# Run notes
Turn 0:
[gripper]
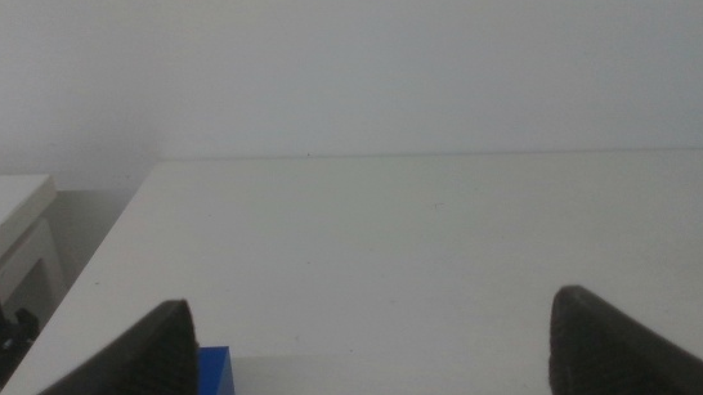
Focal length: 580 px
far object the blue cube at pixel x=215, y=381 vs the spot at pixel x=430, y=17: the spot at pixel x=430, y=17
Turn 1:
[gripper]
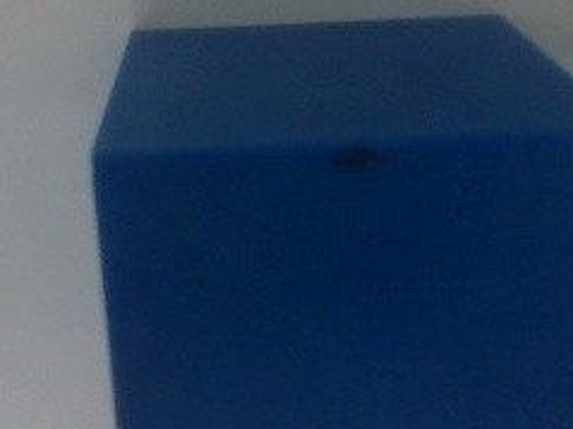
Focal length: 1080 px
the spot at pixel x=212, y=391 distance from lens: 11.3 cm
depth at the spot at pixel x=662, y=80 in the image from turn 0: 60.7 cm
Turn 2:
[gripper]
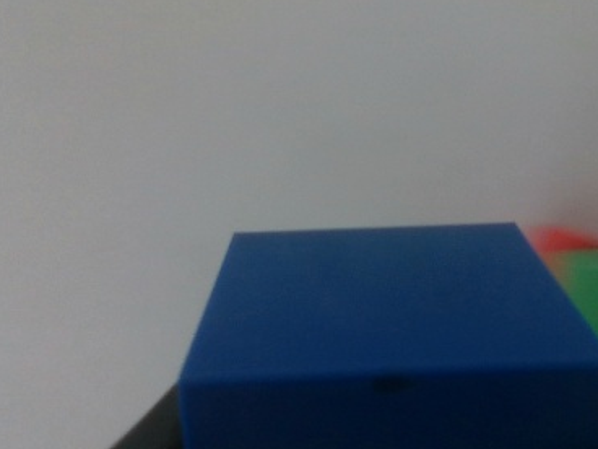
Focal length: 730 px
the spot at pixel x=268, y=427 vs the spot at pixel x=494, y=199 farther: the spot at pixel x=494, y=199
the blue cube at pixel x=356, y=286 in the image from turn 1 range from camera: 11.1 cm
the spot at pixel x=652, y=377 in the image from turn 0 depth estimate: 8.2 cm
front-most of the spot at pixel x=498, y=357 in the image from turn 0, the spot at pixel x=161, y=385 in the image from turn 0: the spot at pixel x=161, y=385 in the image from turn 0
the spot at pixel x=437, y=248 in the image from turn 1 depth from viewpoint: 11.0 cm
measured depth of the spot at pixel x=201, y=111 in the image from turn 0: 62.2 cm
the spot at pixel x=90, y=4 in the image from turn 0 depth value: 57.2 cm
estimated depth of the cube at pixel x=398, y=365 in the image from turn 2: 8.9 cm
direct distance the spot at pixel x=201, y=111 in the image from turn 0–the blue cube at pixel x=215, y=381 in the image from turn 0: 39.4 cm
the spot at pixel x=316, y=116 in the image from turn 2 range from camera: 28.7 cm
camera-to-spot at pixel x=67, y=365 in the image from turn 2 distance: 30.0 cm
